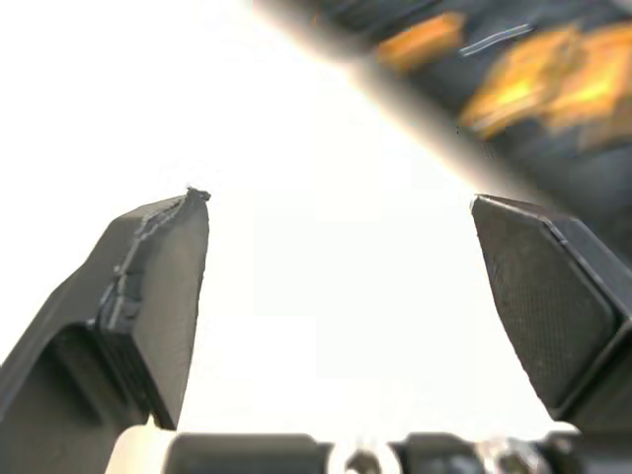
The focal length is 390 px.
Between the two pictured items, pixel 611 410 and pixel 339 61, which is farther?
pixel 339 61

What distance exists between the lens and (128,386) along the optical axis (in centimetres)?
6.1

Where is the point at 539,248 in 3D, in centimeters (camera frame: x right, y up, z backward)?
(4.1, -0.2, -7.0)

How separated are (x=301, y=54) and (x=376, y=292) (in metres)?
0.137

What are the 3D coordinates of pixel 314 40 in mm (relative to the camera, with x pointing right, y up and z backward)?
(-1, 109, -217)

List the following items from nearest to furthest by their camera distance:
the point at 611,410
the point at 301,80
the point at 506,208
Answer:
the point at 611,410, the point at 506,208, the point at 301,80

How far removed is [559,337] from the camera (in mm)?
66

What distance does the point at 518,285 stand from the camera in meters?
0.078

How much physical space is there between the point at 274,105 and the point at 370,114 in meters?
0.049

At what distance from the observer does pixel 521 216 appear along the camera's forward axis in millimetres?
76

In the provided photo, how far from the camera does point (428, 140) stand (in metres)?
0.197

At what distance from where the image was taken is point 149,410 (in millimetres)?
64

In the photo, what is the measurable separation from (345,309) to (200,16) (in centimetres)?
17.7

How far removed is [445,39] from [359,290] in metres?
0.148

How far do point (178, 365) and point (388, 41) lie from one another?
197 millimetres

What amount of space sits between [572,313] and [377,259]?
3.91 inches

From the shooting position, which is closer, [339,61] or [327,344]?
[327,344]

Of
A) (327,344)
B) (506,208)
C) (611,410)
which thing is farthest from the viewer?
(327,344)

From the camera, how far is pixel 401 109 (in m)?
0.204

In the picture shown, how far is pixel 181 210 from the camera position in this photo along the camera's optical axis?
80mm

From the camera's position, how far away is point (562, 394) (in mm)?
66

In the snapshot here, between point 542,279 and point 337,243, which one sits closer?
point 542,279

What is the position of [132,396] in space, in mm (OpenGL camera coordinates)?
(-30, -26, -62)
